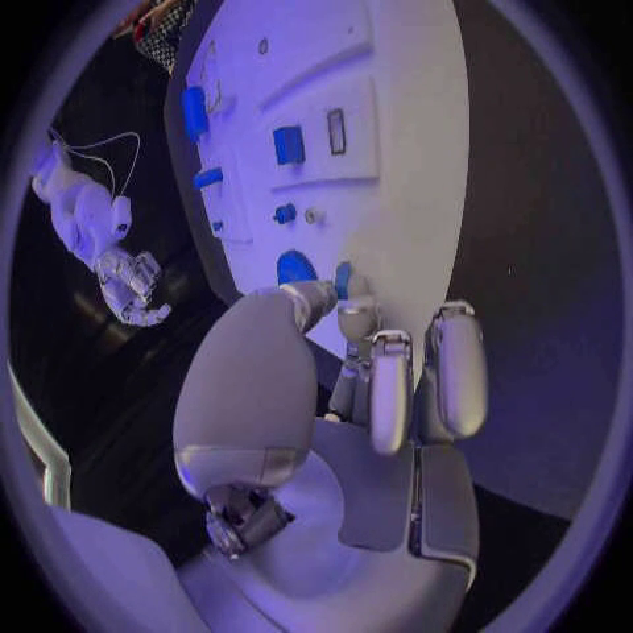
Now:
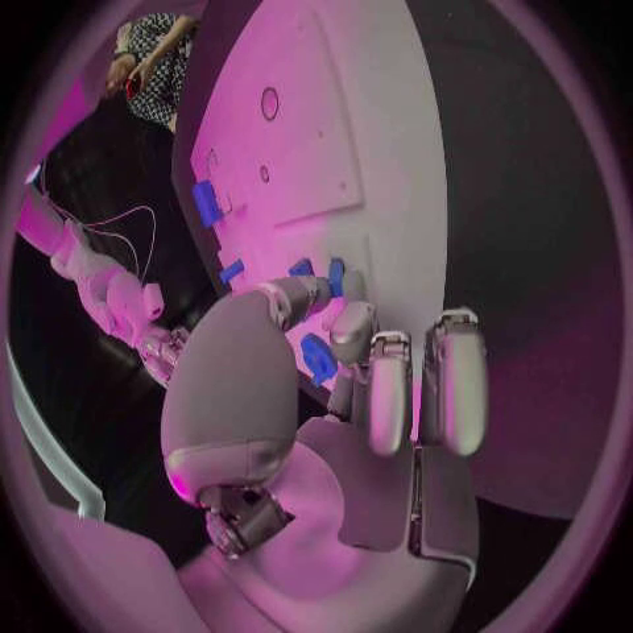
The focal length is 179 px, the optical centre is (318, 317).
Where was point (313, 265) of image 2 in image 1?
[302, 134]
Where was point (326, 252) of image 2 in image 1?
[320, 112]
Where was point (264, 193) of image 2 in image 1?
[258, 70]
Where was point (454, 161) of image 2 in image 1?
moved
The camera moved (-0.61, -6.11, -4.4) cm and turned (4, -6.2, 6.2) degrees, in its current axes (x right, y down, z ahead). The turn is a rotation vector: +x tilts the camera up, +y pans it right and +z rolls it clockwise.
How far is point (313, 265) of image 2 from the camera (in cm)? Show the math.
In image 1: (302, 134)
Lens distortion: too large to triangulate
Estimated depth ≈ 15.7 cm
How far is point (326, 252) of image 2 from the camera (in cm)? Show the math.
In image 1: (320, 112)
Lens distortion: too large to triangulate
Estimated depth ≈ 14.1 cm
